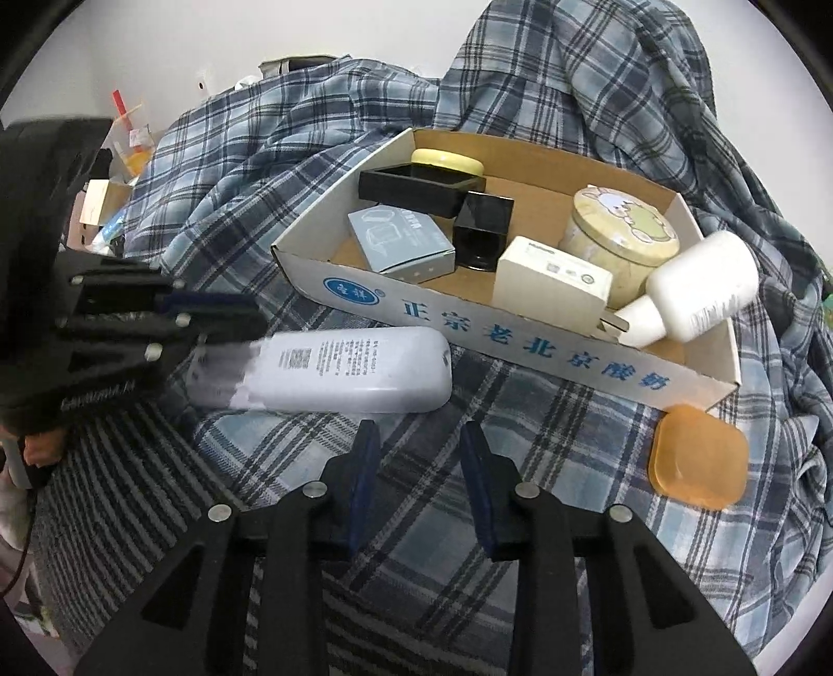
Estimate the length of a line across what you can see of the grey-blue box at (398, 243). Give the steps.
True size ≈ 4.6 cm
Opposite edges: (363, 255), (441, 230)
Apparent size = √((441 - 363)² + (255 - 230)²) = 82 px
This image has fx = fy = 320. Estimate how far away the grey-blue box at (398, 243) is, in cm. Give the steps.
Distance from the camera = focal length · true size / apparent size = 320 · 4.6 / 82 = 18.0 cm
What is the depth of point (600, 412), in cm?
12.9
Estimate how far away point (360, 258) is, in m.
0.193
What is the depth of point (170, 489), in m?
0.096
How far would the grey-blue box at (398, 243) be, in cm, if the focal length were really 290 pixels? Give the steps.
Distance from the camera = focal length · true size / apparent size = 290 · 4.6 / 82 = 16.3 cm
